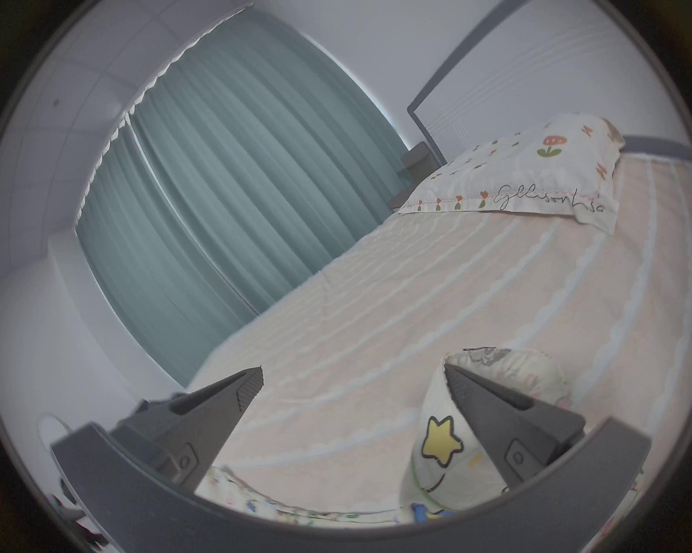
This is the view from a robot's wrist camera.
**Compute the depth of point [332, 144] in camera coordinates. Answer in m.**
1.112 m

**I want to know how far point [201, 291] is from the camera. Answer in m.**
1.296 m

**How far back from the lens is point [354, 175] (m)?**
1.200 m

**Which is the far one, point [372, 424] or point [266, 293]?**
point [266, 293]

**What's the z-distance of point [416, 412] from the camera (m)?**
0.150 m

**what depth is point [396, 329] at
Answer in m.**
0.272 m

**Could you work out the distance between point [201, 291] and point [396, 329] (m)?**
1.628 m

